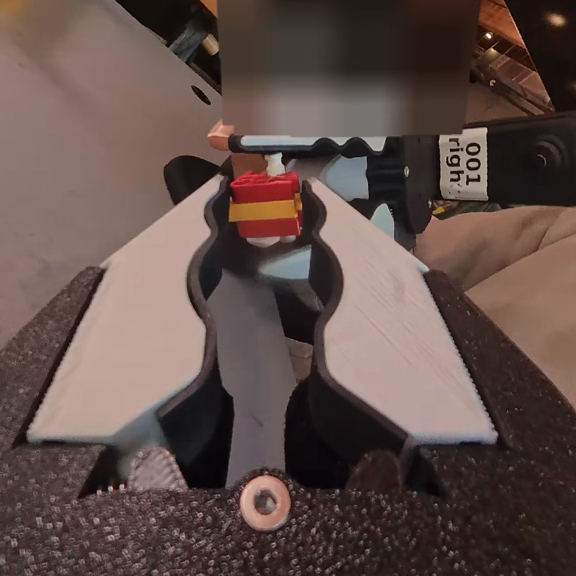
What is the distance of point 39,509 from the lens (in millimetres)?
58

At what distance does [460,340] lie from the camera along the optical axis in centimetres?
8.2

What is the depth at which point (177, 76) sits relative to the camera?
544mm

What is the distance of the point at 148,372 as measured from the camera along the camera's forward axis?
0.244 ft

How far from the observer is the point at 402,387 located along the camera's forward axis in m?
0.07

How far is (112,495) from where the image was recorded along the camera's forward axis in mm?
56

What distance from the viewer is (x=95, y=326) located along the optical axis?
0.08 metres

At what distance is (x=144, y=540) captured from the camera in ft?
0.17

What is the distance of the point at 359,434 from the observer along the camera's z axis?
75 mm
